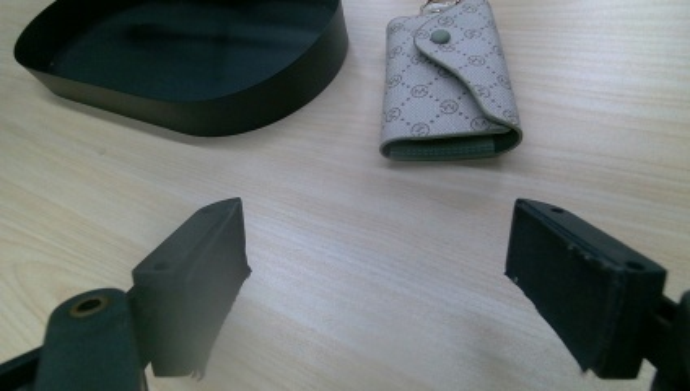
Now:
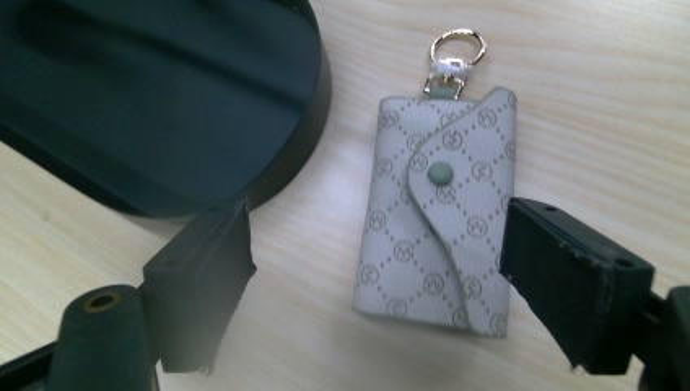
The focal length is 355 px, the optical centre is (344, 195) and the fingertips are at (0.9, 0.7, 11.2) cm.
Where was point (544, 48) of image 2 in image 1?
out of view
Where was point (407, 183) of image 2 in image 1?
[415, 46]
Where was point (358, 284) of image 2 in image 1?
[384, 124]
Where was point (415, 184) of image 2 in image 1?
[422, 45]
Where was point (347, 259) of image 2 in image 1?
[371, 133]
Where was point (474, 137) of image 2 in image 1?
[462, 18]
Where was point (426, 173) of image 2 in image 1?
[429, 39]
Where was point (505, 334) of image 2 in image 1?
[520, 130]
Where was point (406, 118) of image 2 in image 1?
[408, 24]
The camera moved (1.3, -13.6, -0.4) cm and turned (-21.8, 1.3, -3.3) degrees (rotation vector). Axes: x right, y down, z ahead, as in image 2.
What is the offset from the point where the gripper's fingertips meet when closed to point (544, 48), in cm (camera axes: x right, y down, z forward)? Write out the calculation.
Same point in image 1: out of view, so can't triangulate
Estimated depth ≈ 18.2 cm
Right of the camera ≈ 10.4 cm
Down from the camera ≈ -7.6 cm
Offset = (right, down, depth) - fingertips = (10.4, -7.6, 18.2) - (0.9, 0.7, 11.2) = (9.5, -8.3, 7.0) cm
If I closed now, would that point be between the fingertips? no
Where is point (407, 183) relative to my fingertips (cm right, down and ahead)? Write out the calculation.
Same point in image 1: (415, 46)
Lens distortion: small
With the camera's turn undone = (415, 46) rotated by (21.8, -1.3, 3.3) degrees = (441, -147)
Parallax in y = -147 - 183 = -330 px
Pixels from centre = -147 - 195 = -342 px
Depth = (focal length · move down - pixels from centre · move ahead) / parallax = (355 · (-13.6) - (-342) · (-0.4)) / (-330) = (-4828 - 136.8) / (-330) = -4964.8 / (-330) = 15.0 cm
Right of the camera = (x - centre x) · depth / focal length = (407 - 344) · 15.0 / 355 = 2.7 cm
Down from the camera = (y - centre y) · depth / focal length = (183 - 195) · 15.0 / 355 = -0.5 cm
Offset = (right, down, depth) - fingertips = (2.7, -0.5, 15.0) - (0.9, 0.7, 11.2) = (1.8, -1.2, 3.8) cm
If I closed now, would that point be between the fingertips? no
